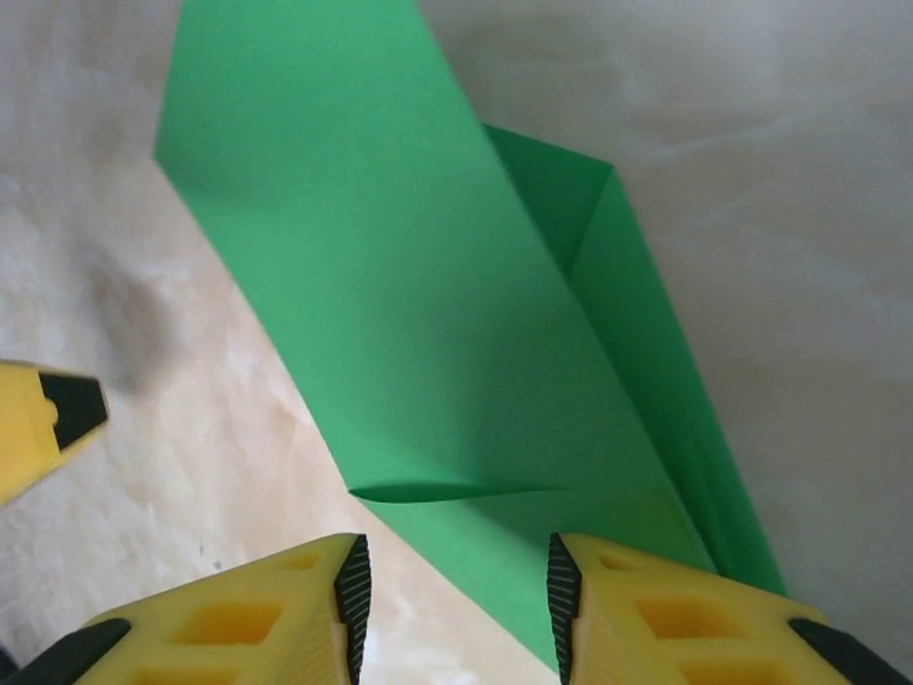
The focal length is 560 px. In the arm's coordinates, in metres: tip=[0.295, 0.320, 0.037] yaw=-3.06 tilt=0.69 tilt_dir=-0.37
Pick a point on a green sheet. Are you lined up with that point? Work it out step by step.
Green sheet: at (432, 367)
Going straight down, the gripper lands at: (486, 541)
Error right in the picture ≈ -0.009 m
Error up in the picture ≈ 0.031 m
Picture right, in the arm's axes = (cos(yaw), sin(yaw)) = (cos(-3.06), sin(-3.06)) = (-0.997, -0.082)
Picture up, in the arm's axes = (-sin(yaw), cos(yaw)) = (0.082, -0.997)
Move = error right × picture right + error up × picture up = -0.009 × (-0.997, -0.082) + 0.031 × (0.082, -0.997) = (0.012, -0.030) m
Target = tip + move = (0.295, 0.320) + (0.012, -0.030) = (0.307, 0.290) m
Distance to move = √(0.012² + (-0.030)²) = 0.032 m
Lined up (within 0.02 m)? 0.032 ≥ 0.02, so no
